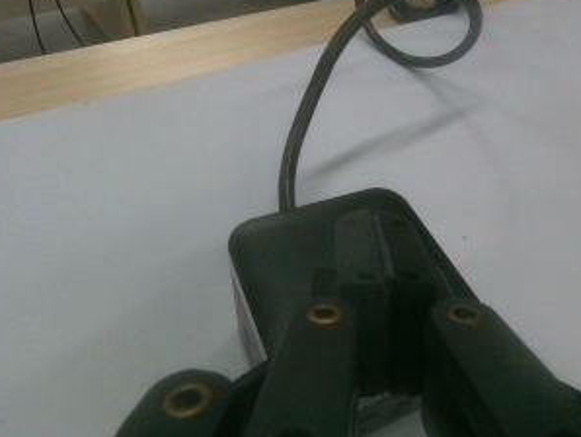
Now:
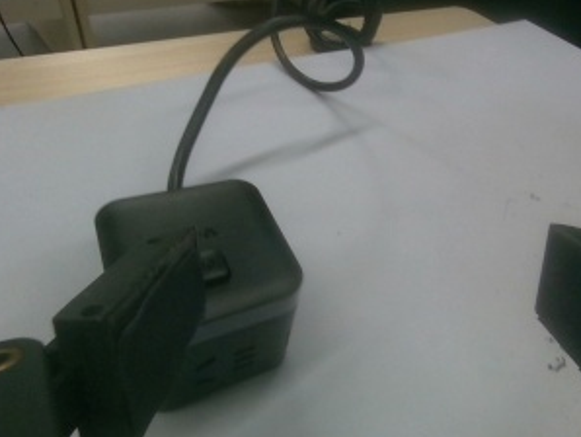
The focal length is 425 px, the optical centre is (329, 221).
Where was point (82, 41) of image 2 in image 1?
[133, 23]
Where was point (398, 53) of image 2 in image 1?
[493, 18]
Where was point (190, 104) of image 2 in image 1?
[277, 89]
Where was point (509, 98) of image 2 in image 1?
out of view
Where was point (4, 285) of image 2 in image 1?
[112, 310]
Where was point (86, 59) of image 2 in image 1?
[156, 44]
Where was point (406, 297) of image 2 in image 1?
[554, 316]
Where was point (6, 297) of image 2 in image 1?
[115, 324]
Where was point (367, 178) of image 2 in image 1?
[484, 169]
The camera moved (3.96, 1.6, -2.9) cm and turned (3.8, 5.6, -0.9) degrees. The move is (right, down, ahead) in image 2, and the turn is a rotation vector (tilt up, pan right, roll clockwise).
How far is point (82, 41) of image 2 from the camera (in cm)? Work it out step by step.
Match in image 1: (133, 23)
Lens distortion: small
Without the rotation = (133, 23) rotated by (-3.8, -5.6, 0.9) degrees = (90, 44)
Parallax in x = 90 - 82 = 8 px, too small to triangulate
Depth: about 125.7 cm
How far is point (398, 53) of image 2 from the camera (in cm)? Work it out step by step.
Match in image 1: (493, 18)
Lens distortion: small
Without the rotation = (493, 18) rotated by (-3.8, -5.6, 0.9) degrees = (446, 59)
Parallax in x = 446 - 398 = 48 px
Pixels from centre = 446 - 329 = 117 px
Depth = (focal length * move right - pixels from centre * move ahead) / parallax = (425 * 3.96 - 117 * (-2.9)) / 48 = (1683 - (-339.3)) / 48 = 2022.3 / 48 = 42.1 cm
